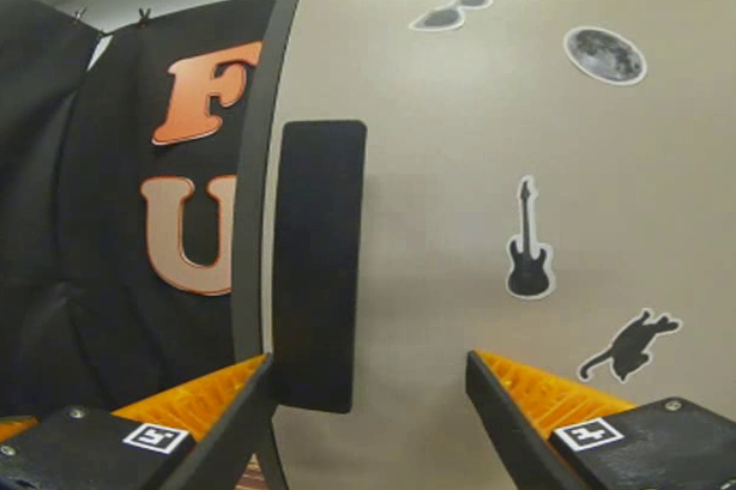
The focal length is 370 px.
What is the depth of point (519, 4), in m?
0.184
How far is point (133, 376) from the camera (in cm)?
73.1
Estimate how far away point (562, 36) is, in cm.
17.7
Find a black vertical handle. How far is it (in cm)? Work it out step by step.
Position in the image: (317, 264)
Opposite edges: (272, 263), (358, 268)
Size in pixels = sqrt((358 - 272)^2 + (268 - 263)^2) = 86 px
Real size ≈ 3.6 cm
Distance = focal length * real size / size in pixels = 370 * 3.6 / 86 = 15.5 cm
